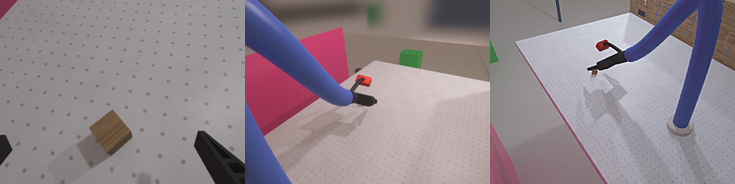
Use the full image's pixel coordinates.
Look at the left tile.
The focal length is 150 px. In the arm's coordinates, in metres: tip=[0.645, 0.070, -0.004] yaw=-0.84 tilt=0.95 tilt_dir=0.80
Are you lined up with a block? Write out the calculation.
Block: at (111, 132)
Going straight down, the gripper lands at: (111, 147)
Error right in the picture ≈ -0.001 m
Error up in the picture ≈ 0.010 m
Picture right, in the arm's axes = (cos(yaw), sin(yaw)) = (cos(-0.84), sin(-0.84)) = (0.667, -0.745)
Picture up, in the arm's axes = (-sin(yaw), cos(yaw)) = (0.745, 0.667)
Move = error right × picture right + error up × picture up = -0.001 × (0.667, -0.745) + 0.010 × (0.745, 0.667) = (0.007, 0.007) m
Goal = tip + move = (0.645, 0.070) + (0.007, 0.007) = (0.652, 0.077) m
Length of the move = √(0.007² + 0.007²) = 0.010 m
Lined up (within 0.02 m)? 0.010 < 0.02, so yes
